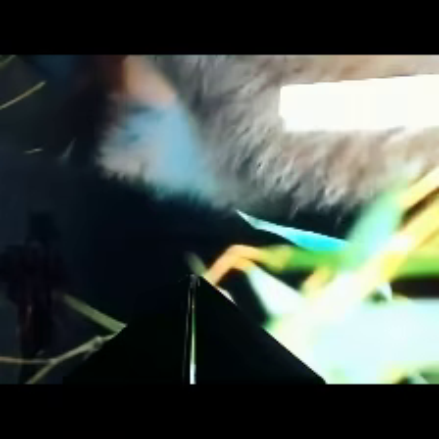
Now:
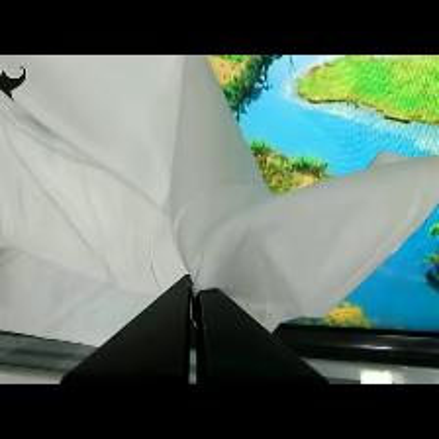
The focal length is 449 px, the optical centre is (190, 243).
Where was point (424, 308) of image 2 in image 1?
out of view
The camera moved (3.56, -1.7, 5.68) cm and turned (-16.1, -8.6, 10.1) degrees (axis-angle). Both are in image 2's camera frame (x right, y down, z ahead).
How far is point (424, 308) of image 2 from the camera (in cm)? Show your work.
Same point in image 1: out of view, so can't triangulate
Depth by eye: about 33.6 cm
